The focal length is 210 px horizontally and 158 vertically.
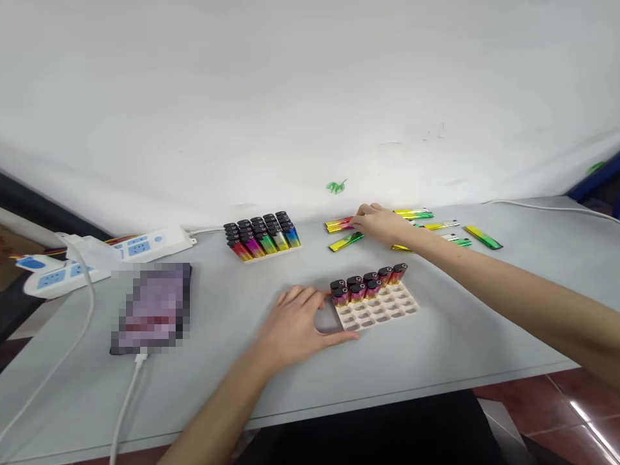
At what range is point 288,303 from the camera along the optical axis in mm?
291

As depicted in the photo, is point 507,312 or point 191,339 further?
point 191,339

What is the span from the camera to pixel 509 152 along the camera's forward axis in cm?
36.3

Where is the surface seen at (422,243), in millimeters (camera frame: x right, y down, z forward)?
(162, 21, 276)

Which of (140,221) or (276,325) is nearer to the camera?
(276,325)

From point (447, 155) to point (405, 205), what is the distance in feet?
0.509

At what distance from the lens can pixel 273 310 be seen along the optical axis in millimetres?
293

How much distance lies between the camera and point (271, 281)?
376 millimetres

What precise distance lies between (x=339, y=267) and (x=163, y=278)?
310 mm

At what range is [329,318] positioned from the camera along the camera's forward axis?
1.010ft

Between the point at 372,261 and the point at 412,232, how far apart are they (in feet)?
0.364

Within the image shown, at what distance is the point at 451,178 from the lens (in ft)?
1.313

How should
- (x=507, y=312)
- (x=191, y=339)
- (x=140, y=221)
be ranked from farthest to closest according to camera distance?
(x=140, y=221) > (x=191, y=339) > (x=507, y=312)

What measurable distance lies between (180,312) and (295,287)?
0.607 feet

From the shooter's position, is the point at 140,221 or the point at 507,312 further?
the point at 140,221

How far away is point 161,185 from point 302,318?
470 mm

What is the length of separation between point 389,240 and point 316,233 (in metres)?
0.178

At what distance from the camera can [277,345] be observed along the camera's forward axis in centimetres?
24.6

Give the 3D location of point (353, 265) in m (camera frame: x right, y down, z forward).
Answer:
(0.081, 0.080, 0.367)

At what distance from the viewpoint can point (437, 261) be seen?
0.264 metres

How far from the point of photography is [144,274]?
1.259 feet

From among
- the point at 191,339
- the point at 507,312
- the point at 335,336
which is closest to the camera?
the point at 507,312

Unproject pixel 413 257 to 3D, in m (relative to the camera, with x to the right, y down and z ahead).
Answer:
(0.195, 0.062, 0.362)
